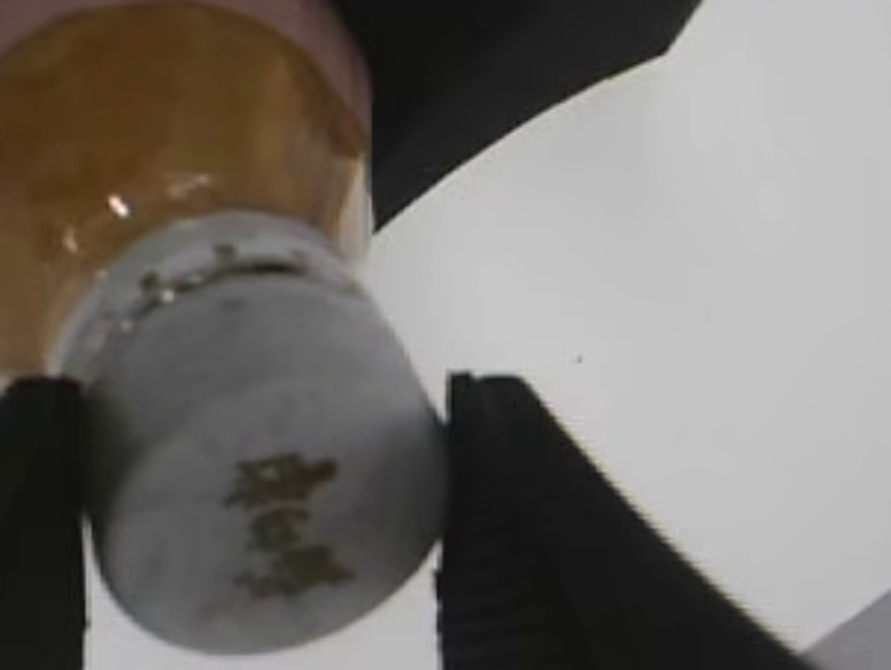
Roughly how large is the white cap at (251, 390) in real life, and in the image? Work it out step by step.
Actual size ≈ 3.6 cm
Edges: (223, 218), (293, 643)
Size in pixels = sqrt((293 - 223)^2 + (643 - 218)^2) = 431 px
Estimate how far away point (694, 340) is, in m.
0.429
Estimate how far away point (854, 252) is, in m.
0.436
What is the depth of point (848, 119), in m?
0.415
